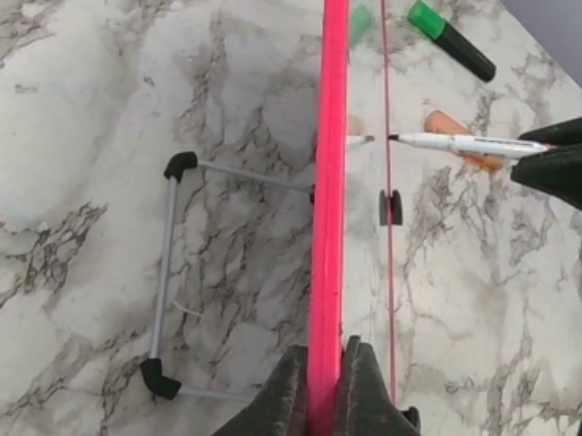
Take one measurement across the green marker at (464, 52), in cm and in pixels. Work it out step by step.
Real span ≈ 10.6 cm
Endpoints: (411, 7), (493, 77)
Span in the image = √((493 − 411)² + (77 − 7)²) = 108 px
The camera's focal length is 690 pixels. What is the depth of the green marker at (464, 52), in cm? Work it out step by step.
Distance = focal length × real span ÷ span in the image = 690 × 10.6 ÷ 108 = 67.7 cm
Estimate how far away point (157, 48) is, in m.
0.45
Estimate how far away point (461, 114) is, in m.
0.63
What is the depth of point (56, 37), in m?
0.41
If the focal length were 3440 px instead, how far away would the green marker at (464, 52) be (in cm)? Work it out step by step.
Distance = focal length × real span ÷ span in the image = 3440 × 10.6 ÷ 108 = 337.6 cm
